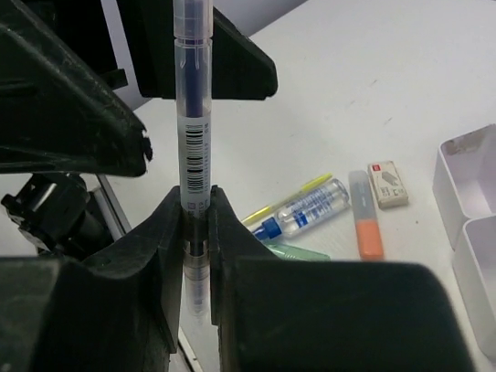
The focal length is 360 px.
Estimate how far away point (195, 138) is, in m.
0.103
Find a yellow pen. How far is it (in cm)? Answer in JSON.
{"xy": [253, 218], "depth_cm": 46.0}
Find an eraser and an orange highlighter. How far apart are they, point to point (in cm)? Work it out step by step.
Eraser: pixel (391, 194), depth ≈ 40.9 cm
Orange highlighter: pixel (371, 250), depth ≈ 37.2 cm
Gap in the image plane ≈ 6.7 cm
Depth gap = 40.9 − 37.2 = 3.7 cm
Total distance = √(gap in the image plane² + depth gap²) = √(6.7² + 3.7²) = 7.7 cm
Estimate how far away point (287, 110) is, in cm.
57.6
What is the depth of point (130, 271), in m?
0.066
